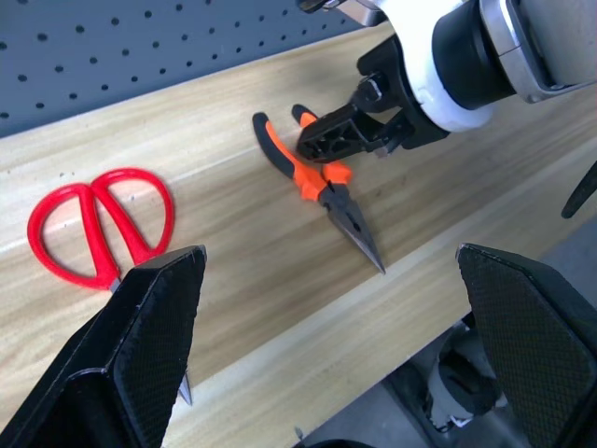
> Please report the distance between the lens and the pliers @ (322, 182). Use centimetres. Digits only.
28.1
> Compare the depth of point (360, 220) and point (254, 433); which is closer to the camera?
point (254, 433)
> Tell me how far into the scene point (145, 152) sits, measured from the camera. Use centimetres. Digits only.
29.4
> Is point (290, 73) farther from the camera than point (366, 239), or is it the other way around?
point (290, 73)
